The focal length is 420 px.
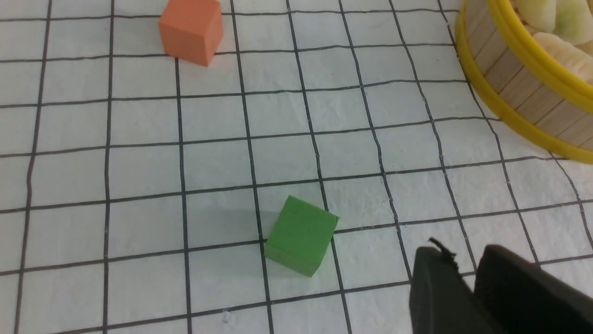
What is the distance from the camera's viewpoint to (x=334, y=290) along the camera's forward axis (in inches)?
10.73

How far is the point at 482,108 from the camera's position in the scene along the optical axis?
0.354m

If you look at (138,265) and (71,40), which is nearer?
(138,265)

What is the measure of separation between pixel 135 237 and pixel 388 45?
0.259m

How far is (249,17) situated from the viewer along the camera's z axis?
14.25 inches

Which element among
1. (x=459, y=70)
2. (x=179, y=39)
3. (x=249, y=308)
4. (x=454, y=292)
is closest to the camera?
(x=454, y=292)

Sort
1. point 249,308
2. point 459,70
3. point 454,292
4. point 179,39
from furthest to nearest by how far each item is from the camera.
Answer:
point 459,70 → point 179,39 → point 249,308 → point 454,292

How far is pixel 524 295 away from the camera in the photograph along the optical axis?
92 millimetres

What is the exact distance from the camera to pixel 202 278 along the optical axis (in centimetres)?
26.5

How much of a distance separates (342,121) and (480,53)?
0.424ft

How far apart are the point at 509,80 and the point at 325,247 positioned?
0.202 meters

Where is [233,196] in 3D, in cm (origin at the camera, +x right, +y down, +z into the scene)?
(-4.6, 1.7, 29.1)

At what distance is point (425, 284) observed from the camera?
100mm

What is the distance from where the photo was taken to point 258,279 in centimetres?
26.9

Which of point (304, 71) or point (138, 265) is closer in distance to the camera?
point (138, 265)

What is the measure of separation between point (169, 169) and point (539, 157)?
289 millimetres

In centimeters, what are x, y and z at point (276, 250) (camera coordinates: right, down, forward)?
(-1.4, 4.6, 25.0)

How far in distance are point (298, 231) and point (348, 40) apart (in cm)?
19.4

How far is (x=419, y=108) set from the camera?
345 millimetres

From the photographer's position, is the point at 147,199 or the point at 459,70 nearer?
the point at 147,199

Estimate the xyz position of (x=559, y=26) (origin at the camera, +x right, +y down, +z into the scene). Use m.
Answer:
(0.214, -0.121, 0.346)

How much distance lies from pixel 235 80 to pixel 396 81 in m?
0.135

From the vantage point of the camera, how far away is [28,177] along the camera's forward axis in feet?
0.910
